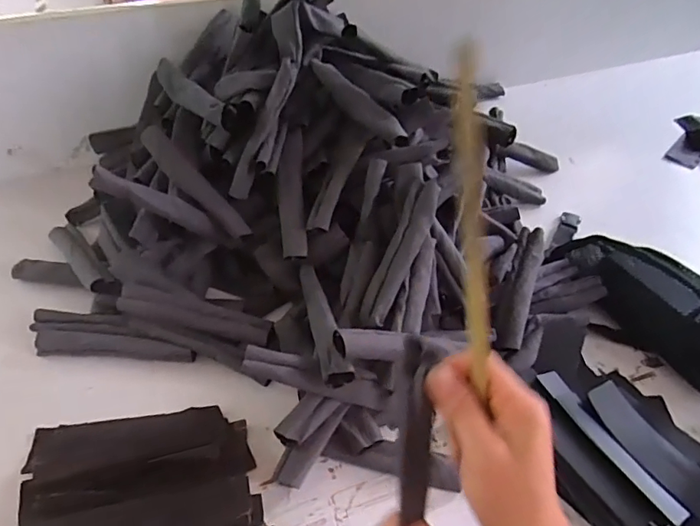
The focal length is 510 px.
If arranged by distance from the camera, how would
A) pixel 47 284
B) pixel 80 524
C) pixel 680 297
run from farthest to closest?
pixel 47 284, pixel 680 297, pixel 80 524

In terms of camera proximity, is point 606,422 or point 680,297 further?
point 680,297

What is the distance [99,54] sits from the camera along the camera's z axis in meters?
0.779

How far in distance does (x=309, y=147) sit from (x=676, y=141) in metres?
0.746

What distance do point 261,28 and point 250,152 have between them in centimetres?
19.6

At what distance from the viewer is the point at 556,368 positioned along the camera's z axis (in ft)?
1.950

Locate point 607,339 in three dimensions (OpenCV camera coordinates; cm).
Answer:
(35.2, 10.4, 69.3)

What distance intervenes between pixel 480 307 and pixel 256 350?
296mm

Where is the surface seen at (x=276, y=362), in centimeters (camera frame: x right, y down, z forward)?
(-7.7, 10.5, 53.6)

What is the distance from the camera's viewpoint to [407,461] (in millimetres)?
333

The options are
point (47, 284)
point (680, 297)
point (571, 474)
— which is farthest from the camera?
point (47, 284)

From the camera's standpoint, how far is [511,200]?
2.678 feet

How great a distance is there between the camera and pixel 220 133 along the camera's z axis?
2.087 ft

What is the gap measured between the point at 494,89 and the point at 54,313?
90.4 centimetres

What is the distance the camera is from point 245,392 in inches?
23.65

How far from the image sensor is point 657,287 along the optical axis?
651 millimetres

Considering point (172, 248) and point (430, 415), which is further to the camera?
point (172, 248)

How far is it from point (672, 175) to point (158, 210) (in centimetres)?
90.3

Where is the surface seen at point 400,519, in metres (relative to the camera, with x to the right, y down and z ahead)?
(0.033, 0.170, 0.337)

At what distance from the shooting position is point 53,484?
1.602 ft

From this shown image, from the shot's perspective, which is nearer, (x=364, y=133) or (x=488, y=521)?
(x=488, y=521)

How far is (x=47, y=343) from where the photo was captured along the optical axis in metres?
0.616

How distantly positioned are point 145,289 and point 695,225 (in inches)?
34.11
